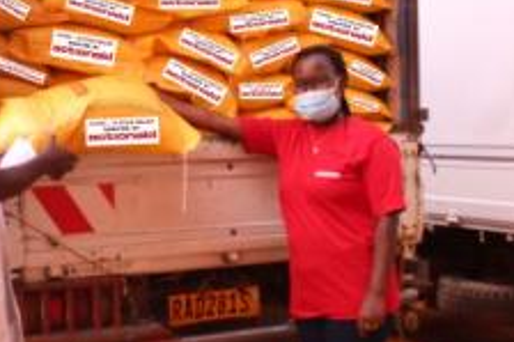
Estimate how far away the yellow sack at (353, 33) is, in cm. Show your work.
Endpoints: (305, 19), (391, 46)
Physical size ≈ 38.9 cm
Size in pixels = √((391 - 305)² + (46 - 19)²) = 90 px
Focal length ≈ 1130 px
Distance from the camera = focal length · physical size / size in pixels = 1130 · 38.9 / 90 = 488.4 cm
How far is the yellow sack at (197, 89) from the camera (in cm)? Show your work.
Endpoints: (147, 65), (236, 98)
Physical size ≈ 38.3 cm
Size in pixels = √((236 - 147)² + (98 - 65)²) = 95 px
Distance from the camera = focal length · physical size / size in pixels = 1130 · 38.3 / 95 = 455.6 cm
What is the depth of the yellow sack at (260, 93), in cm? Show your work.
Endpoints: (236, 97), (291, 89)
Physical size ≈ 23.5 cm
Size in pixels = √((291 - 236)² + (97 - 89)²) = 56 px
Distance from the camera = focal length · physical size / size in pixels = 1130 · 23.5 / 56 = 474.2 cm
